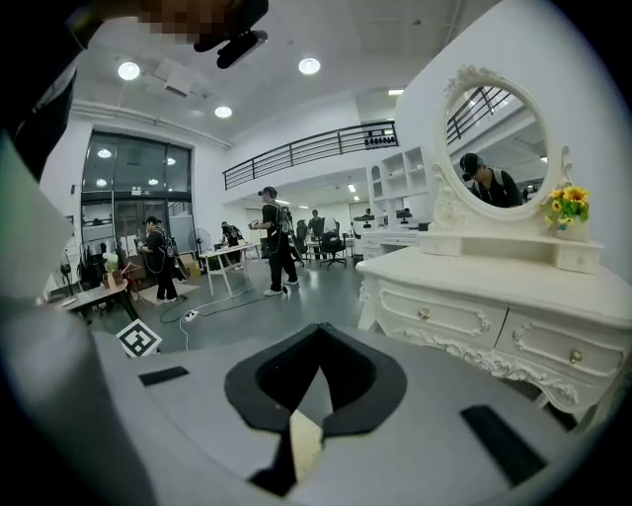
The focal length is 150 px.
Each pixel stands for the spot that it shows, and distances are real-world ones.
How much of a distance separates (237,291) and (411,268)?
2.746 m

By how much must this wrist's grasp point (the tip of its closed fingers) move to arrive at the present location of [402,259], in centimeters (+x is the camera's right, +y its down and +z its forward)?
(33.9, -2.7, 44.8)

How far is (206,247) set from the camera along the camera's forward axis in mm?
4371

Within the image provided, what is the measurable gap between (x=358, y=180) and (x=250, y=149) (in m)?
4.018

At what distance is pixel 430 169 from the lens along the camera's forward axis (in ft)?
4.885

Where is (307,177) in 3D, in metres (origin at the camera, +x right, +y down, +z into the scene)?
(-0.338, -2.158, 4.000)

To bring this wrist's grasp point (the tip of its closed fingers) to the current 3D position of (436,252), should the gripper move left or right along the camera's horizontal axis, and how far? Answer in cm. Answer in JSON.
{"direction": "right", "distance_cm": 49.9}

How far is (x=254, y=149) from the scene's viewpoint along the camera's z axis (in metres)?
4.452

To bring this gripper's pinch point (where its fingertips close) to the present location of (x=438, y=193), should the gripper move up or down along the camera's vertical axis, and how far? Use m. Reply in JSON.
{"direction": "up", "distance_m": 0.333}

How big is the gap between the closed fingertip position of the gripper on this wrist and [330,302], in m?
1.777

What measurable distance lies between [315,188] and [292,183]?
99.5 centimetres

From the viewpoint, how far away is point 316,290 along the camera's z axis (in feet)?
7.304

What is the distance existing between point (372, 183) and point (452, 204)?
6.792 feet

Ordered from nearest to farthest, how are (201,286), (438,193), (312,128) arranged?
(438,193) → (201,286) → (312,128)

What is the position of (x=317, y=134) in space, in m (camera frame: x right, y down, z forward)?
(-0.058, -3.434, 3.694)

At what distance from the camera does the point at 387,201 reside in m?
2.178

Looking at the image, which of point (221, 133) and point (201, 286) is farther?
point (221, 133)

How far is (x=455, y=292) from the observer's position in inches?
10.82

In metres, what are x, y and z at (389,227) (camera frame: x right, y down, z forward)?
(1.143, -0.409, 2.292)

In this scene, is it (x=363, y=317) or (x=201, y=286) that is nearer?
(x=363, y=317)

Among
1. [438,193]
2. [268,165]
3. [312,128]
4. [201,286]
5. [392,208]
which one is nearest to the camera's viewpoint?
[438,193]

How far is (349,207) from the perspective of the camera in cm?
697.5

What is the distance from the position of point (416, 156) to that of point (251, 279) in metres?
3.732

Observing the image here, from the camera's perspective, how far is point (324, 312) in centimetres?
158.2

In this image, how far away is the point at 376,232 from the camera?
2.089m

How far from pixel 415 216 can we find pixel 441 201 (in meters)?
2.538

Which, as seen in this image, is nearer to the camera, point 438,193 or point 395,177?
point 438,193
